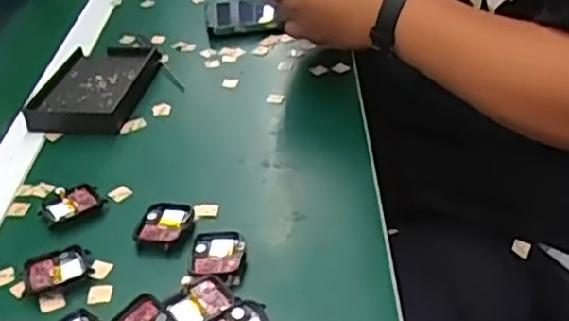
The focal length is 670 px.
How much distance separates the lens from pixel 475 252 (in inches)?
26.47

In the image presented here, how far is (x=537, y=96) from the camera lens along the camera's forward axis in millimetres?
522

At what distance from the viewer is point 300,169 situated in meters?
0.57

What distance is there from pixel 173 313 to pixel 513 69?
1.043 feet

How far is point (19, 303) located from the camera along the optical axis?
1.495 feet

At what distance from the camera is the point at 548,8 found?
1.676 ft

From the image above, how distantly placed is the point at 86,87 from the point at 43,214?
0.19 metres

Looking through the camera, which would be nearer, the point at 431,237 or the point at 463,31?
the point at 463,31

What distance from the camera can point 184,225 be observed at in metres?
0.51

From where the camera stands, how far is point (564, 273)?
659 millimetres

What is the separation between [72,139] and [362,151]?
0.894ft

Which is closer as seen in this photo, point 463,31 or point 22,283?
point 22,283

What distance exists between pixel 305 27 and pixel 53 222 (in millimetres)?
294

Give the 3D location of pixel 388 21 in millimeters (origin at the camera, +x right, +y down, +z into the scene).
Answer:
(95, -127, 610)

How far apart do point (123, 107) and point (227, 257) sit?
23.5 centimetres

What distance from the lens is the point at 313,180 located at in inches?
22.27

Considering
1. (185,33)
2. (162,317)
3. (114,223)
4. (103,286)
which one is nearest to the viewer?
(162,317)

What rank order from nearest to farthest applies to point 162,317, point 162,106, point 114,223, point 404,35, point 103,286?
1. point 162,317
2. point 103,286
3. point 114,223
4. point 404,35
5. point 162,106

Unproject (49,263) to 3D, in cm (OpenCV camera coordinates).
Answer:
(-16.6, 7.3, 47.7)

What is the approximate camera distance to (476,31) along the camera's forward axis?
0.55 meters

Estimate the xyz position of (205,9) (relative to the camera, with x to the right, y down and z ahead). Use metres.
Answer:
(-0.101, -0.193, 0.863)

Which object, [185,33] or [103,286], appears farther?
[185,33]

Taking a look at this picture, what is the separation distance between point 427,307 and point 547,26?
0.26 metres
